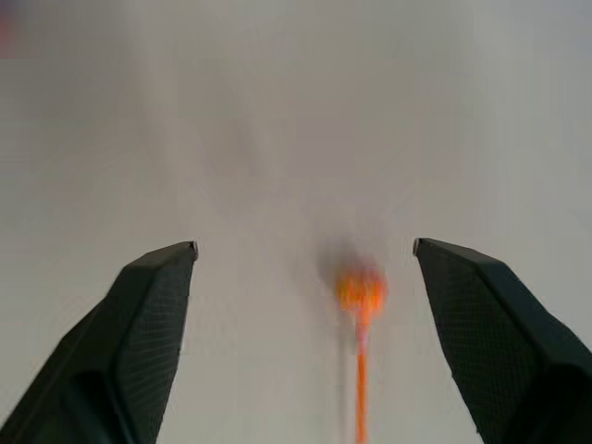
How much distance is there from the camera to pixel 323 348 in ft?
0.532

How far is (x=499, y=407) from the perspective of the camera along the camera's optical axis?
6.6 cm

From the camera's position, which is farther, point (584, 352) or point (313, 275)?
point (313, 275)

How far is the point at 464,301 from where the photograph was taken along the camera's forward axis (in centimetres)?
7.6

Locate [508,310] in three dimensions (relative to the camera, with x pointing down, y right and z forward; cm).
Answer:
(1.5, 3.8, 6.3)

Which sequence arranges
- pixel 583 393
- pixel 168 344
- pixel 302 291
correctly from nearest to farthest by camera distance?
pixel 583 393, pixel 168 344, pixel 302 291

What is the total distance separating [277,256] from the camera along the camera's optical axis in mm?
160

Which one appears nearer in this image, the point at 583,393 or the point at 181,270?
the point at 583,393

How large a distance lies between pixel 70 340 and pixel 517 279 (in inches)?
3.25

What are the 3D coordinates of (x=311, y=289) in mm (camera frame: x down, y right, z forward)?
(30, 9, 162)

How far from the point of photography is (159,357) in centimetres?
7.3

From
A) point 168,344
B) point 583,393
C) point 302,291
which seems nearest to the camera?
point 583,393

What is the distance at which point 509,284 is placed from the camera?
68 mm

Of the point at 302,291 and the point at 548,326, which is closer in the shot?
the point at 548,326

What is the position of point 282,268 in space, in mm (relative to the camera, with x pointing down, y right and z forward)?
(20, -4, 160)

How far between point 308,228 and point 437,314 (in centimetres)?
7.9

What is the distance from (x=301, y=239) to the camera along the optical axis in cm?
16.2

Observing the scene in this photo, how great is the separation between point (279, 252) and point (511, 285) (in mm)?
103

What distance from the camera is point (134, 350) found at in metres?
0.062

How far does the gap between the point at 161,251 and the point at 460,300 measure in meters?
0.071

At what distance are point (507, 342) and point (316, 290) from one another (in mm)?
102

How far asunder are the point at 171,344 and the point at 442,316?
0.064 meters

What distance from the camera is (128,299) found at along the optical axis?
0.067m
